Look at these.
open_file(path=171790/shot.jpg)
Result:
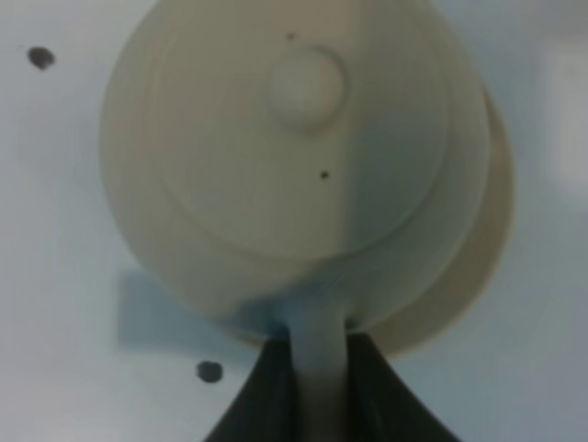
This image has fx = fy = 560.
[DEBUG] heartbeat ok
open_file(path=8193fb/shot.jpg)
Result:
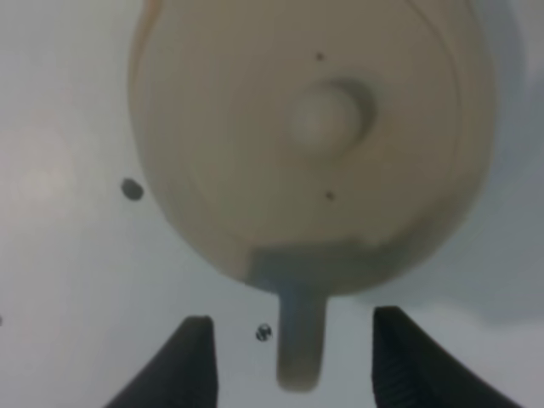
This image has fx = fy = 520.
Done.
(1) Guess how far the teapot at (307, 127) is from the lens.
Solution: ~17.2cm.
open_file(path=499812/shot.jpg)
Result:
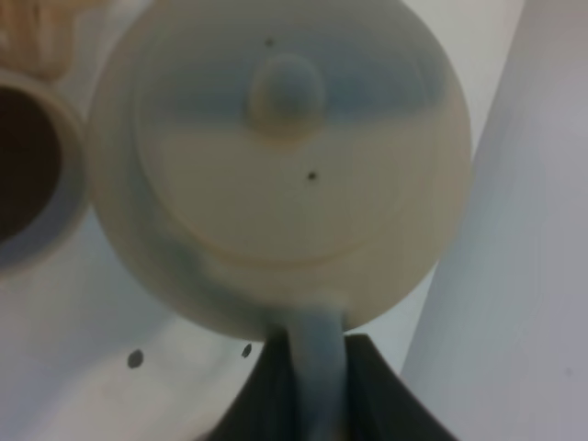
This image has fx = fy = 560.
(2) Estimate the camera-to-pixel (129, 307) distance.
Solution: ~24.7cm.
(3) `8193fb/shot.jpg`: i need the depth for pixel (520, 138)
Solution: ~18.1cm.
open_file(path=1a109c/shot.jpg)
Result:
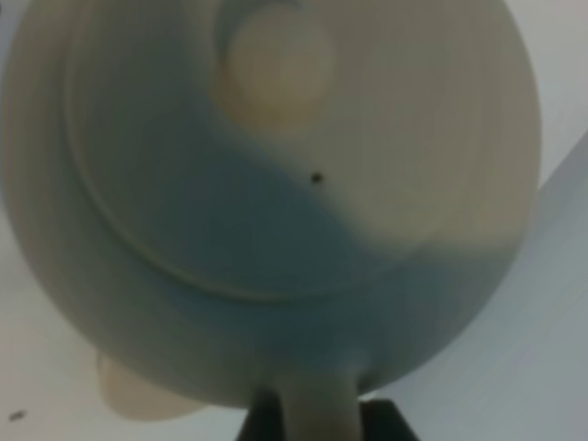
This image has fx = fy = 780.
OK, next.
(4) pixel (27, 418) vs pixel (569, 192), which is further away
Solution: Pixel (569, 192).
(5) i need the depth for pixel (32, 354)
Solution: ~30.1cm.
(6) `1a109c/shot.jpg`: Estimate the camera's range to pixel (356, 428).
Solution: ~10.4cm.
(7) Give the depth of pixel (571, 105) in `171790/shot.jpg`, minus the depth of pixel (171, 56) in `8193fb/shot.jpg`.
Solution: 2.9cm.
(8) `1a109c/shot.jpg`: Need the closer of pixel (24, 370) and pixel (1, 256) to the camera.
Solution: Pixel (1, 256).
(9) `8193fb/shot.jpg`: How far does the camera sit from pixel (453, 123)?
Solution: ~17.5cm.
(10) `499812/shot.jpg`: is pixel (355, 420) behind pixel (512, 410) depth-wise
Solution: Nope.
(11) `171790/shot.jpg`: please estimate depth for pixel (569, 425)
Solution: ~19.3cm.
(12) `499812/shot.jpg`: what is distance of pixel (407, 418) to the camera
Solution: ~8.4cm.
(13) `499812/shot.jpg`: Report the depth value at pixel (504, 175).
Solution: ~47.4cm.
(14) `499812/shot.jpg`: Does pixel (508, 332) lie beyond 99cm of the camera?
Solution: Nope.
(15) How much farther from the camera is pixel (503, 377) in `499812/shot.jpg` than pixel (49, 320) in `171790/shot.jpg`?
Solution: 29.1cm.
